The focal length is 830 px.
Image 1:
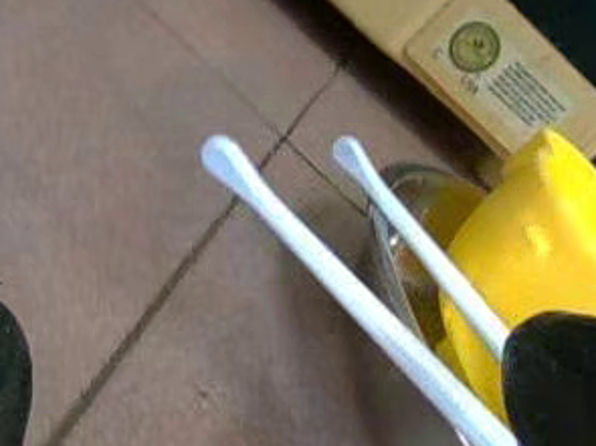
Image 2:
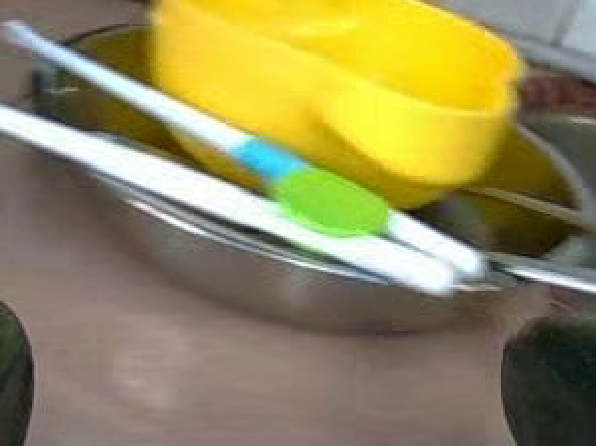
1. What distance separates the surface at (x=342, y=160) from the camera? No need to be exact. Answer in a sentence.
The z-distance from the camera to the surface at (x=342, y=160) is 20 centimetres.
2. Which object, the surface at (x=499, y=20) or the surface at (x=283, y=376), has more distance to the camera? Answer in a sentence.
Of the two, the surface at (x=499, y=20) and the surface at (x=283, y=376), the farther is the surface at (x=499, y=20).
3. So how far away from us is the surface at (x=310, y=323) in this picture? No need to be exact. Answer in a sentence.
Relative to the camera, the surface at (x=310, y=323) sits at a depth of 19 centimetres.
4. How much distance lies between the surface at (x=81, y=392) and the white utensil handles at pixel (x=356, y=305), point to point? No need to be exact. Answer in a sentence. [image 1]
Measured point to point, the surface at (x=81, y=392) and the white utensil handles at pixel (x=356, y=305) are 5 centimetres apart.
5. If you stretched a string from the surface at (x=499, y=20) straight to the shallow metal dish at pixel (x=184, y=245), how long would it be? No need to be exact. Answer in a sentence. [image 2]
The surface at (x=499, y=20) and the shallow metal dish at pixel (x=184, y=245) sit about 40 centimetres from each other.
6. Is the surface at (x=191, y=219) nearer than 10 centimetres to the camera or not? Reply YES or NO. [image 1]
NO
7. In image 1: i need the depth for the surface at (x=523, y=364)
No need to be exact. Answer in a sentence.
The estimated depth of the surface at (x=523, y=364) from the camera is 10 centimetres.
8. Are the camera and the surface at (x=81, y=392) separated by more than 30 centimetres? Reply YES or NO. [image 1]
NO
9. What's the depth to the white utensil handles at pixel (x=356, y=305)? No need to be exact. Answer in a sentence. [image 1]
Looking through the camera, the white utensil handles at pixel (x=356, y=305) are about 14 centimetres away.
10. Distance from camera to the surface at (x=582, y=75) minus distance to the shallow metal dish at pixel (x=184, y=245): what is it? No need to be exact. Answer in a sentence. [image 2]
From the viewpoint, the surface at (x=582, y=75) is farther than the shallow metal dish at pixel (x=184, y=245) by approximately 29 centimetres.
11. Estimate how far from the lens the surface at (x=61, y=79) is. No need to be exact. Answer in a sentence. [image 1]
The range from the camera to the surface at (x=61, y=79) is 19 centimetres.
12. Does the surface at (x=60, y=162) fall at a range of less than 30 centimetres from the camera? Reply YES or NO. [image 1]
YES
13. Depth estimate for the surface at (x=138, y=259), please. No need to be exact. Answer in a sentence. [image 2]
The camera sees the surface at (x=138, y=259) at a depth of 21 centimetres.
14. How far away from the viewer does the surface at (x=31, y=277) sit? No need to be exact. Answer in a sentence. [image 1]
The z-distance from the camera to the surface at (x=31, y=277) is 14 centimetres.
